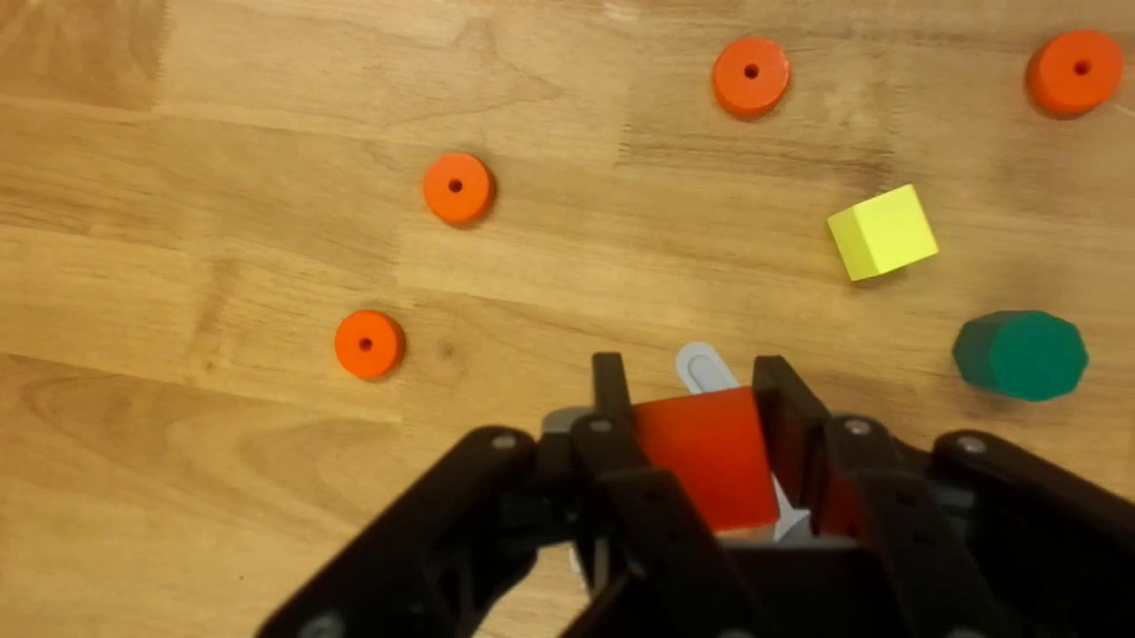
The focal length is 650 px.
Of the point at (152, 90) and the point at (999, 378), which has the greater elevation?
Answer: The point at (999, 378)
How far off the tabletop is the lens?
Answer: About 34.1 cm
